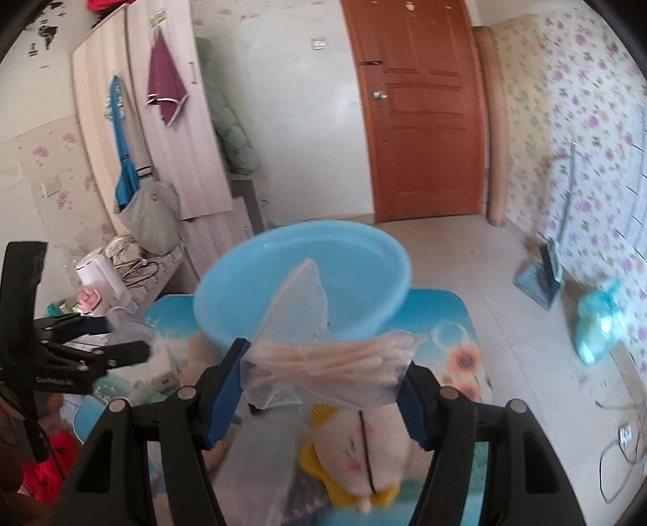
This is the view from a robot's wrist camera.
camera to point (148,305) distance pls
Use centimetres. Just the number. 77.8
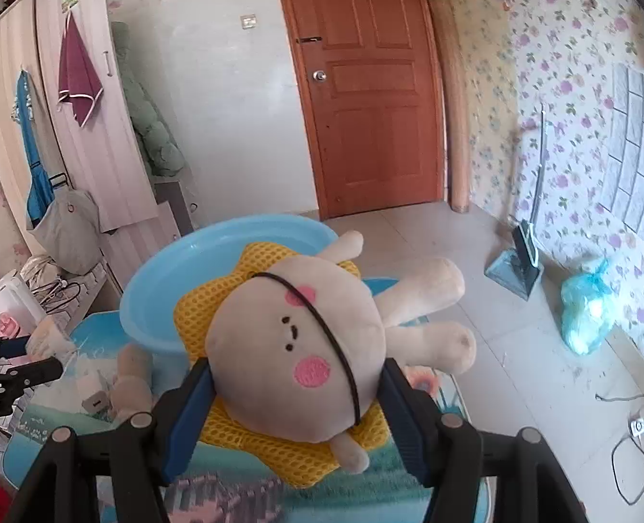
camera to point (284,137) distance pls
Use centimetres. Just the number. 155.4
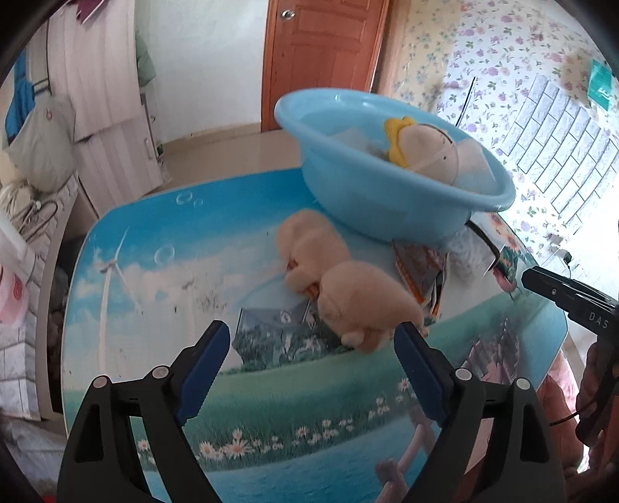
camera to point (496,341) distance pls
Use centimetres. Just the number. 16.1
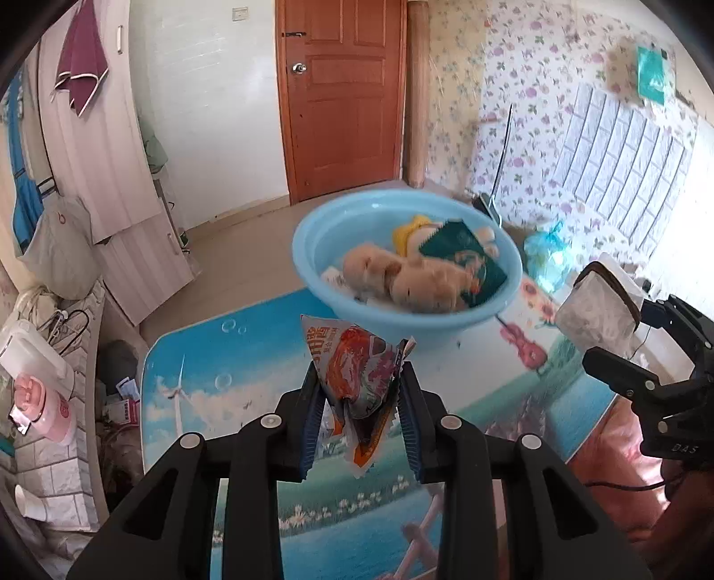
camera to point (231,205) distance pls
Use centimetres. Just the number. 146.3
